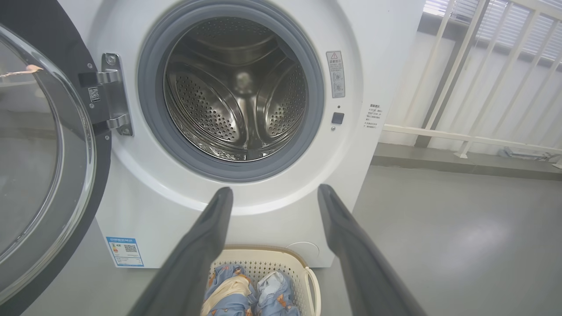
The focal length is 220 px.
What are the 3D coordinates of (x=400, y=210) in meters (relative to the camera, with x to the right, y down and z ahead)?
(0.562, 0.189, 1.012)

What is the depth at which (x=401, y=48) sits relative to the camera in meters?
0.366

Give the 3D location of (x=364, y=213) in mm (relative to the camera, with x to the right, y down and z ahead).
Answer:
(367, 193, 952)

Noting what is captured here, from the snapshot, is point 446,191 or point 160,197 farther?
point 446,191

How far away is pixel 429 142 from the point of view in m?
1.692

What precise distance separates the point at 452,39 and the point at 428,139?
0.713 metres

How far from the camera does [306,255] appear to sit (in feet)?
1.976

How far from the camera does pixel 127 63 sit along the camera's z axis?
34.7 cm

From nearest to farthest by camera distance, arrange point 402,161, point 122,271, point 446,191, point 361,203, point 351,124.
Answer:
point 351,124 < point 122,271 < point 361,203 < point 446,191 < point 402,161

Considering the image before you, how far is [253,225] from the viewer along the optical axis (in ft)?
1.711

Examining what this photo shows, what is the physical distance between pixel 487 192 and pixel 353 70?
146.5 centimetres

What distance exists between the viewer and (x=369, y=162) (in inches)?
18.52

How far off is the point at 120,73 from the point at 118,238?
37.7 cm

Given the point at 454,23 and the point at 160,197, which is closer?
the point at 160,197

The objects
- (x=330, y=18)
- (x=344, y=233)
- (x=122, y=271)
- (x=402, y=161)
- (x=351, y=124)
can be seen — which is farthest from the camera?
(x=402, y=161)

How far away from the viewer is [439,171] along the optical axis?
57.15 inches

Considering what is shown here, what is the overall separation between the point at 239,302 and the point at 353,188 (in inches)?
13.46

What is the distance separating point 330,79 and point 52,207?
46.5cm

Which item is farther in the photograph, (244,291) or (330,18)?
(244,291)

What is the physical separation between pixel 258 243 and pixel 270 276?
8.6 centimetres

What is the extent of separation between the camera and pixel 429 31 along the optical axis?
121.0cm

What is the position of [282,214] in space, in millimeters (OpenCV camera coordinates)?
(1, 106, 514)

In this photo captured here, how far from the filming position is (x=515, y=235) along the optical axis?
0.943 metres
